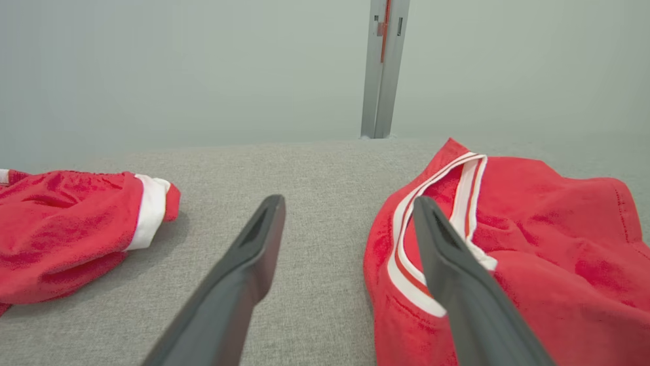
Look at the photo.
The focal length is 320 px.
range to the surface at (226,40) - 61.7 centimeters
nearer the camera, the surface at (453,313) or the surface at (118,191) - The surface at (453,313)
camera depth of the surface at (137,109) - 65.9 centimeters
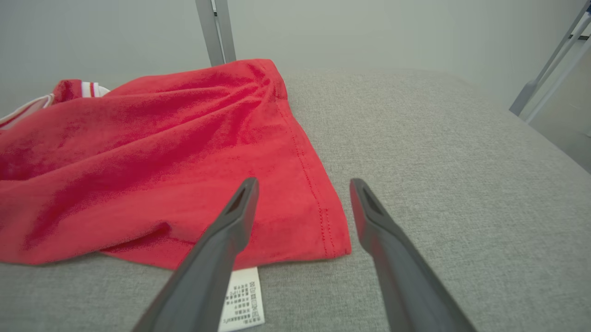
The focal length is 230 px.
range to the surface at (62,132) - 17.2 centimeters
nearer the camera, the surface at (205,161) or the surface at (534,36) - The surface at (205,161)
camera depth of the surface at (459,138) - 23.5 centimeters
